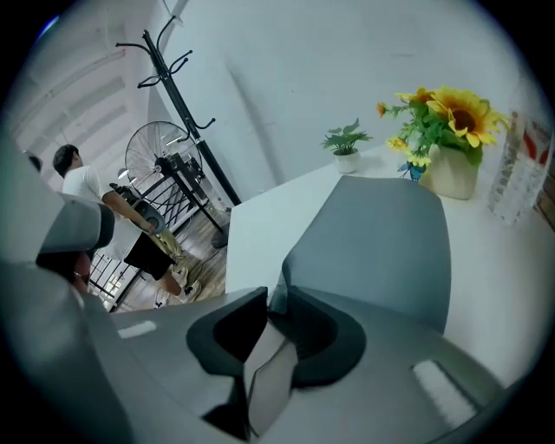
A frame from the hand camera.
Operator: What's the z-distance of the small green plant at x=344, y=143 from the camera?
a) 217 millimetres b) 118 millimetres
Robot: a
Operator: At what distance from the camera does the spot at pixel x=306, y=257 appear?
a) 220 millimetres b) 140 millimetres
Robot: b
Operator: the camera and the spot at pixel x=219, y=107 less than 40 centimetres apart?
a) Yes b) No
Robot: b
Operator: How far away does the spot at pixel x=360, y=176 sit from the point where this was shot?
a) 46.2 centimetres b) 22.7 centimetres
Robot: b
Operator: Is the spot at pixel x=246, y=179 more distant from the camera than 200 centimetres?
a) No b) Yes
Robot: a
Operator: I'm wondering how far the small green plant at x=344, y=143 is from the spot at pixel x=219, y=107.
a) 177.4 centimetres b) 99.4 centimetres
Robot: b
